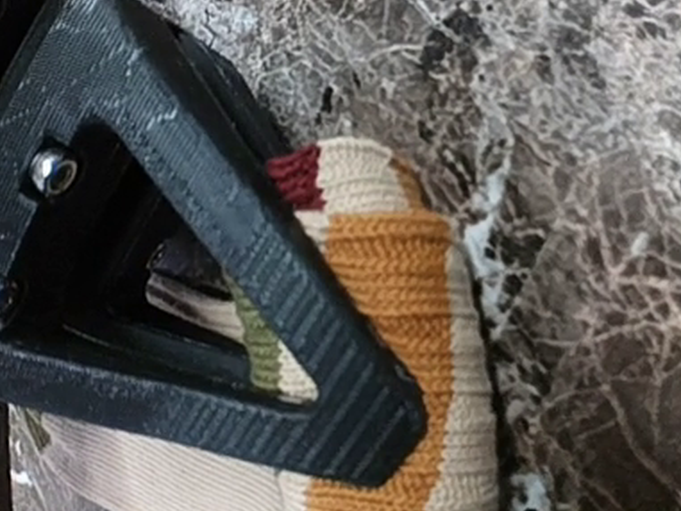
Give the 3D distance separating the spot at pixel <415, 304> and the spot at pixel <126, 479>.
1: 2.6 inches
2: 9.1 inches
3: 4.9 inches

3

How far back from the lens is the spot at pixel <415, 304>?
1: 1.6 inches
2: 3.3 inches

2

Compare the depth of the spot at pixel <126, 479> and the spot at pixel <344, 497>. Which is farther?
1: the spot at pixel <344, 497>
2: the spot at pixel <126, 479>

2

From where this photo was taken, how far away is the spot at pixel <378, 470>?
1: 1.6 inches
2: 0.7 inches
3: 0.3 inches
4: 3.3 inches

4

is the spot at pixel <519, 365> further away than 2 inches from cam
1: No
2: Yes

2

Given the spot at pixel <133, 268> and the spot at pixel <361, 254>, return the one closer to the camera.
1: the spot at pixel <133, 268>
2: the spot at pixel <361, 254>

2

